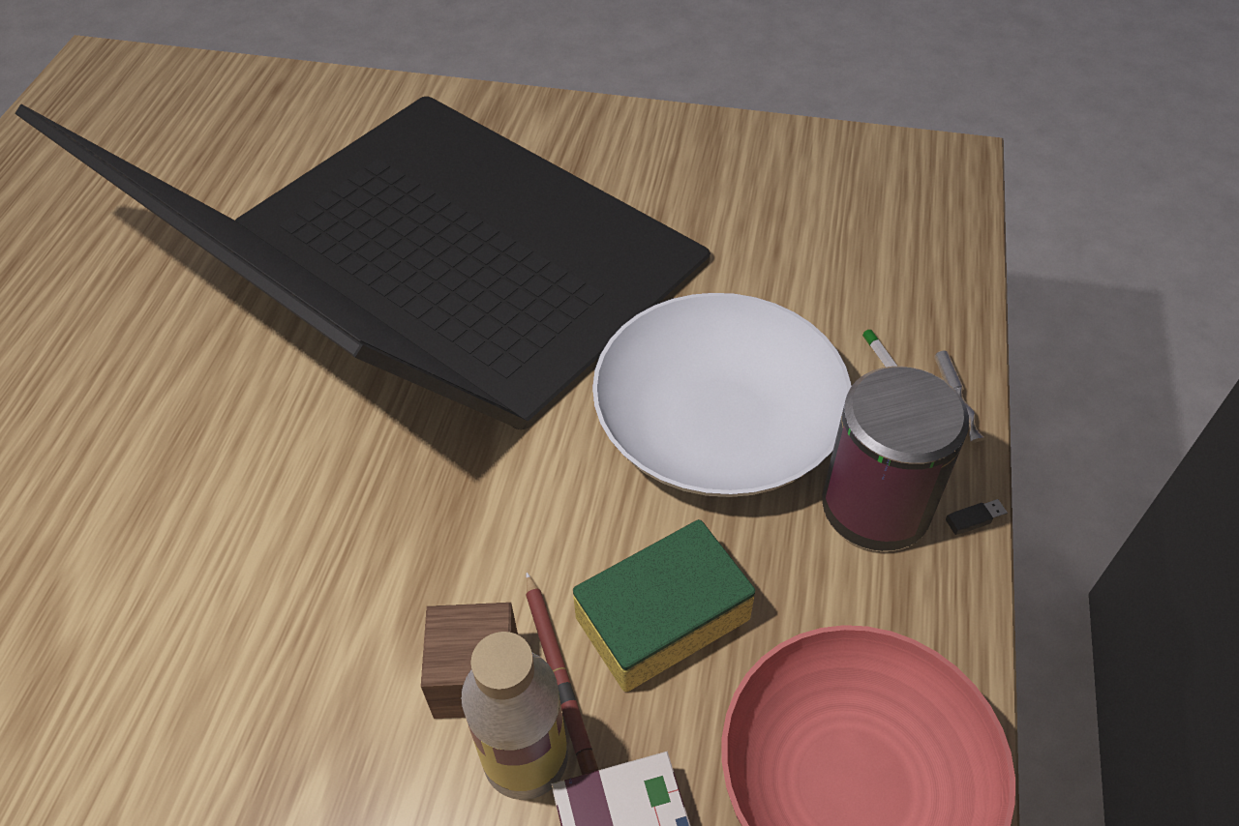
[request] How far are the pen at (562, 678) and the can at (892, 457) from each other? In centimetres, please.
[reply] ~23.7 cm
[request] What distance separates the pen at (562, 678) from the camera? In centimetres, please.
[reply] ~64.3 cm
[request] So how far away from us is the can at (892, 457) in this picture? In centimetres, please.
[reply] ~62.1 cm
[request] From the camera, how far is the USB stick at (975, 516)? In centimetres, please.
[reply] ~71.1 cm
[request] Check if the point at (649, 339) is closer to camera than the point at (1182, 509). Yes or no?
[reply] yes
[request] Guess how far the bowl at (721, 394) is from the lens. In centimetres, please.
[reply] ~78.3 cm
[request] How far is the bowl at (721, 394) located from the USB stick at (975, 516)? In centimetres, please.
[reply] ~19.7 cm
